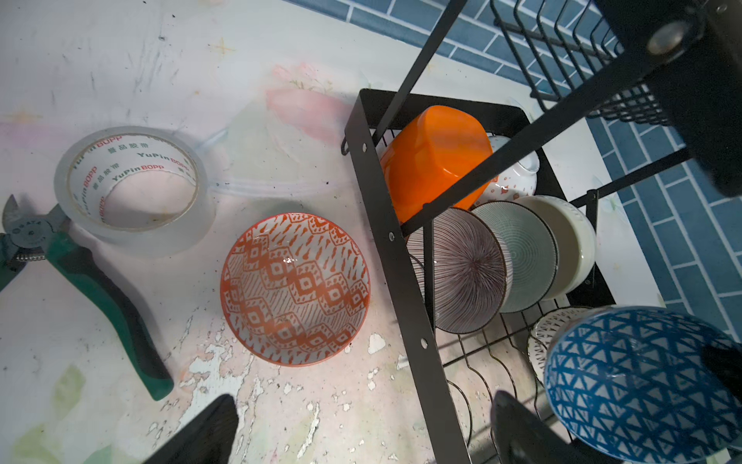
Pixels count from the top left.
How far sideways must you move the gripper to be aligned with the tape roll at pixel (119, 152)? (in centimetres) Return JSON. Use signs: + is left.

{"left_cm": 19.6}

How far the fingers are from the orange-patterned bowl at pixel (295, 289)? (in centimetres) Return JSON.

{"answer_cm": 17.3}

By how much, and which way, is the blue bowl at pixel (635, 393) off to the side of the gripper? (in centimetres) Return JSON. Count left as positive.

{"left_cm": -19.2}

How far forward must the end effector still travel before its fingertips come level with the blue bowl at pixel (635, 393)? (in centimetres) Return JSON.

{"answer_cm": 5.6}

